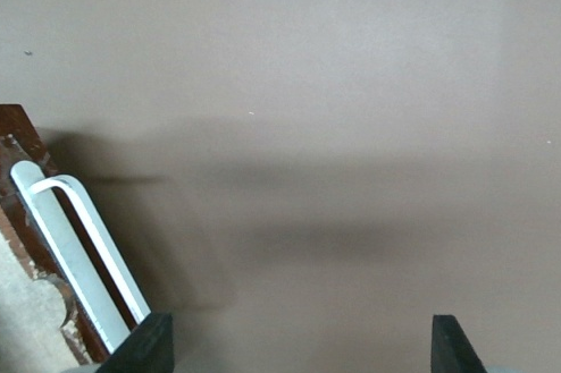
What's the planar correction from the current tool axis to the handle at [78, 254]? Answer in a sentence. To line the gripper up with the handle at [78, 254] in its own frame, it should move 0.20 metres left and 0.06 metres down.
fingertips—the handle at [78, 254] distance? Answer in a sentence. The distance separating the handle at [78, 254] from the fingertips is 0.29 metres.
